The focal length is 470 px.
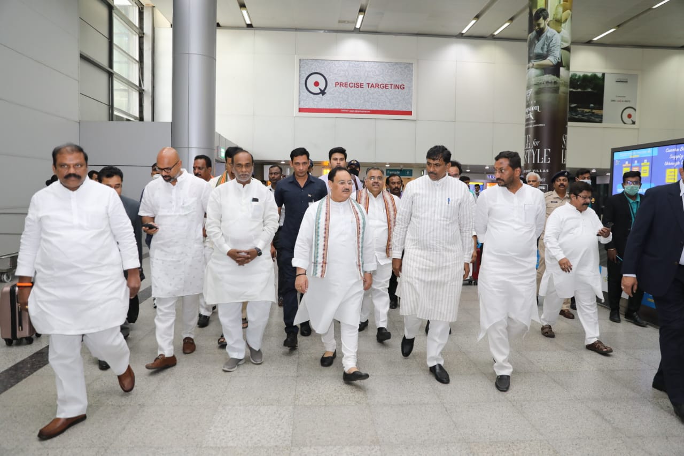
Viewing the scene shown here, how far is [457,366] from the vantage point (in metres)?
4.02

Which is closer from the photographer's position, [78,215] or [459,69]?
[78,215]

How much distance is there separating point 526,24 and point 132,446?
50.4 ft

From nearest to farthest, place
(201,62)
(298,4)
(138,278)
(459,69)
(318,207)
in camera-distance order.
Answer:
(138,278)
(318,207)
(201,62)
(298,4)
(459,69)

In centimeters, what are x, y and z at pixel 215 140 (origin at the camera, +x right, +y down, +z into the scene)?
(-304, -208, 1113)

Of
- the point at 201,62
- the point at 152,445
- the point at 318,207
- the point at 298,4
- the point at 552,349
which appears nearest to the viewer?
the point at 152,445

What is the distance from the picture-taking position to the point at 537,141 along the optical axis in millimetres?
9312

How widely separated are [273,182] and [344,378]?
394 centimetres

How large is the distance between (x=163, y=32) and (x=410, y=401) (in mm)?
15321

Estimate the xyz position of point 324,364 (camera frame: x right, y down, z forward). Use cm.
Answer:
(-15, 116, 395)

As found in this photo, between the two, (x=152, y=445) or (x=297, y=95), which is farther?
(x=297, y=95)

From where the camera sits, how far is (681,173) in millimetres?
3072

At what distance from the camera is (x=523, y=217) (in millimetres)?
3674

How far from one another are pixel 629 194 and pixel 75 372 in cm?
576

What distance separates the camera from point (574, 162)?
53.1 feet

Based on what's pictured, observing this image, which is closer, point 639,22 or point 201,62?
point 201,62

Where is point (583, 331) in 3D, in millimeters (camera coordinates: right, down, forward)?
(2696, 1150, 5188)

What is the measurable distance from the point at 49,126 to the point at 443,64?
1154cm

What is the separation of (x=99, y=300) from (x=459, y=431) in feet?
7.68

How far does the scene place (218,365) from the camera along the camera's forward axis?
3947mm

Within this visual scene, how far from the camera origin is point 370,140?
15359 mm

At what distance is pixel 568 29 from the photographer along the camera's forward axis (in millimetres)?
9055

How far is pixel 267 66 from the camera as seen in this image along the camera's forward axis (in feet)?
49.3
